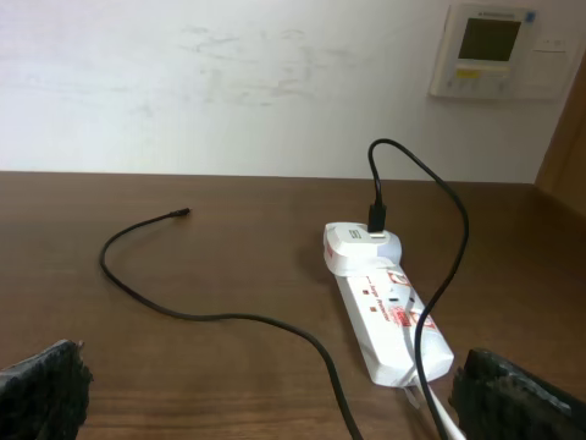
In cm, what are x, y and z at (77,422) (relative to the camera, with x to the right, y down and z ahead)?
(-5.0, 4.7, 9.0)

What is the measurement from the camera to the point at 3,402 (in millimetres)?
65

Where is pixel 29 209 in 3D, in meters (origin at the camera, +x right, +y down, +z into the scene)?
(-0.325, -0.013, 0.472)

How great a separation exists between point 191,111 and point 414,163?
0.36m

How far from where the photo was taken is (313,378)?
0.988ft

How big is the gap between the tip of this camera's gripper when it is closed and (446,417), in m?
0.22

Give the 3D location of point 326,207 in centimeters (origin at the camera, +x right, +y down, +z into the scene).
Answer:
(4.6, -1.8, 55.6)

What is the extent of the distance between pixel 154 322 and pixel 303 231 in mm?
218

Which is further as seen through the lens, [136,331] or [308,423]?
[136,331]

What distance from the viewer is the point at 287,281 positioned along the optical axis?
15.75 inches

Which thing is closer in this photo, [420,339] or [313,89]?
[420,339]

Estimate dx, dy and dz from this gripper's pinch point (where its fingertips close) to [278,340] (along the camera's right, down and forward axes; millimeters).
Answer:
(-7, 66, 236)

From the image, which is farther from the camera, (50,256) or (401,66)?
(401,66)

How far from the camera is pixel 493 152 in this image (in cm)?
67.3

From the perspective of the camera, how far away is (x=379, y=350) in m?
0.30

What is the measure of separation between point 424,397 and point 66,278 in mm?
331

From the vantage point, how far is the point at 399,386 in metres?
0.30

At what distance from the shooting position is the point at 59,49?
19.44 inches

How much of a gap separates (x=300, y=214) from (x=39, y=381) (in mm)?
461

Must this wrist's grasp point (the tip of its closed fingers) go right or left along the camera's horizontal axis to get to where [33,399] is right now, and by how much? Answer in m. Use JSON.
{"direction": "left", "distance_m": 0.045}

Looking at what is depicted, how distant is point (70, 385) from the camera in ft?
0.28

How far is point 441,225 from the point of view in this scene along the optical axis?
54.6 centimetres

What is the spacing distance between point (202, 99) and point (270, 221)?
0.673 feet

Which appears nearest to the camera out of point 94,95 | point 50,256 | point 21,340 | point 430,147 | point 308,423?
point 308,423

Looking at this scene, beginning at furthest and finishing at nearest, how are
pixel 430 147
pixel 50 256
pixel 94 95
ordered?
1. pixel 430 147
2. pixel 94 95
3. pixel 50 256

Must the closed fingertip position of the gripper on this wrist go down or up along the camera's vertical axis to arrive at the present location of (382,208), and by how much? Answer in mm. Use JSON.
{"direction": "up", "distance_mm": 46}

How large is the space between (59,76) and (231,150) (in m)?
0.25
